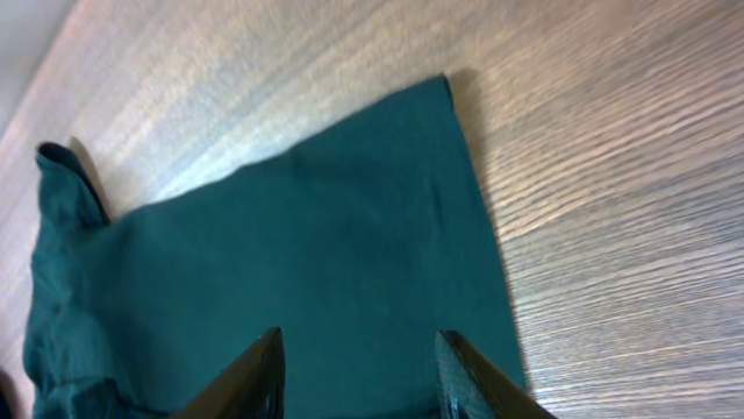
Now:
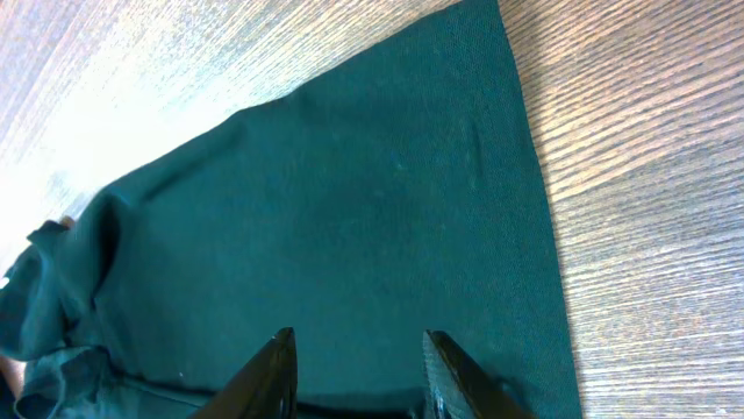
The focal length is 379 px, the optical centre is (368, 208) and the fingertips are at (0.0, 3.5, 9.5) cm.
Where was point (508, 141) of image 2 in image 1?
[462, 194]
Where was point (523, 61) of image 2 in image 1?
[471, 128]
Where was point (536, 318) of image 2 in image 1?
[492, 344]
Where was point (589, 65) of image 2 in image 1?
[522, 132]
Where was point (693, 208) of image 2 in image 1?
[608, 247]
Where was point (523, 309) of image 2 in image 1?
[482, 336]
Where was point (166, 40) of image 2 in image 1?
[182, 103]
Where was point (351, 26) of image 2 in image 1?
[335, 98]
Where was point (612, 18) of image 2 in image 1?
[535, 97]
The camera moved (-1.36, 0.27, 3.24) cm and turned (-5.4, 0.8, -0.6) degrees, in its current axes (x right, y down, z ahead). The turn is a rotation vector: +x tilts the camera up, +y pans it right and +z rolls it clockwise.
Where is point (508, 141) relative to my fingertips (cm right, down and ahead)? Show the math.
Match in image 1: (462, 194)
Lens distortion: small
Without the rotation = (462, 194) rotated by (5.4, -0.8, 0.6) degrees = (457, 159)
Disparity in x = 457 - 508 = -51 px
Pixels from centre = 457 - 368 = 89 px
Depth = (focal length * move right - pixels from centre * move ahead) / disparity = (379 * (-1.36) - 89 * 3.24) / (-51) = (-515.44 - 288.36) / (-51) = -803.8 / (-51) = 15.8 cm
Right of the camera = (x - centre x) * depth / focal length = (508 - 368) * 15.8 / 379 = 5.8 cm
Down from the camera = (y - centre y) * depth / focal length = (141 - 208) * 15.8 / 379 = -2.8 cm
Offset = (right, down, depth) - fingertips = (5.8, -2.8, 15.8) - (0.0, 3.5, 9.5) = (5.8, -6.3, 6.3) cm
Between the fingers? no
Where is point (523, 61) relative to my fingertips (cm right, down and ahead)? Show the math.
Match in image 1: (471, 128)
Lens distortion: small
Without the rotation = (471, 128) rotated by (5.4, -0.8, 0.6) degrees = (469, 91)
Disparity in x = 469 - 523 = -54 px
Pixels from centre = 469 - 368 = 101 px
Depth = (focal length * move right - pixels from centre * move ahead) / disparity = (379 * (-1.36) - 101 * 3.24) / (-54) = (-515.44 - 327.24) / (-54) = -842.68 / (-54) = 15.6 cm
Right of the camera = (x - centre x) * depth / focal length = (523 - 368) * 15.6 / 379 = 6.4 cm
Down from the camera = (y - centre y) * depth / focal length = (61 - 208) * 15.6 / 379 = -6.1 cm
Offset = (right, down, depth) - fingertips = (6.4, -6.1, 15.6) - (0.0, 3.5, 9.5) = (6.4, -9.6, 6.1) cm
Between the fingers? no
